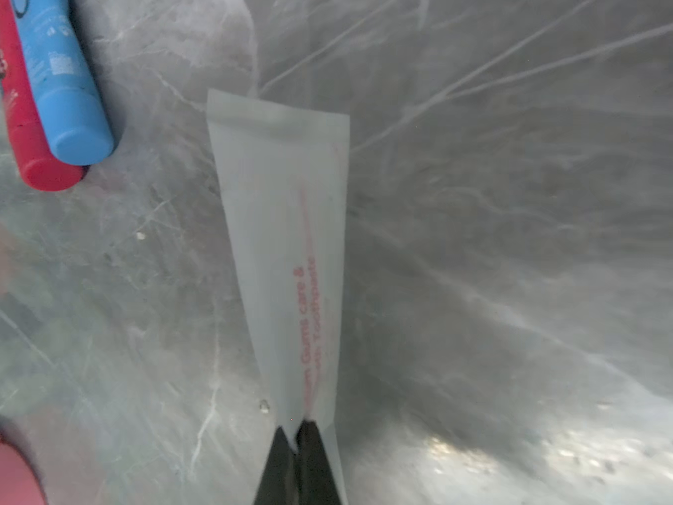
I'm trying to tell which is farther from the camera, the surface at (531, 150) or the surface at (211, 330). Reply in plain English.

That's the surface at (211, 330).

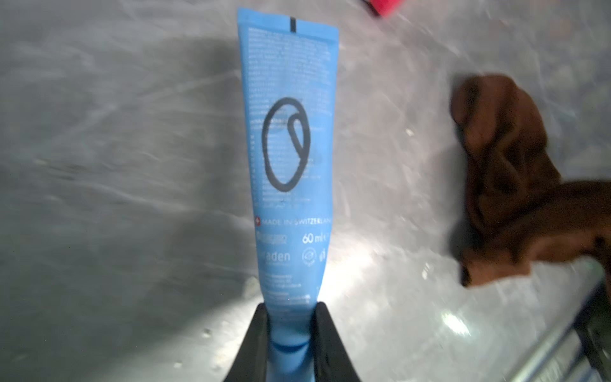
I'm trying to tell which is farther from the camera, the surface at (508, 159) or the light blue toothpaste tube at (290, 148). Reply in plain English.

That's the surface at (508, 159).

